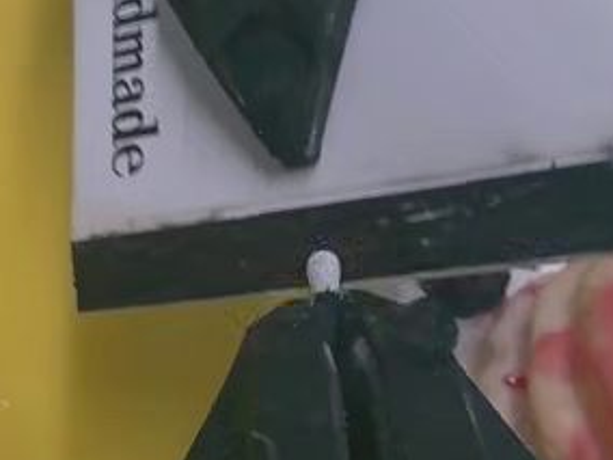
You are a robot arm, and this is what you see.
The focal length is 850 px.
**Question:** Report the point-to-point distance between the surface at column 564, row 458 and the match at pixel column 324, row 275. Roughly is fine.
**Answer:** Best guess: 7 centimeters.

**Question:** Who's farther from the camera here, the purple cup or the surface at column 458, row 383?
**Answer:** I can't find the purple cup in this picture.

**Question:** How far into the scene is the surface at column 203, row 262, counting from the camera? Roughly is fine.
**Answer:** Somewhere near 12 centimeters.

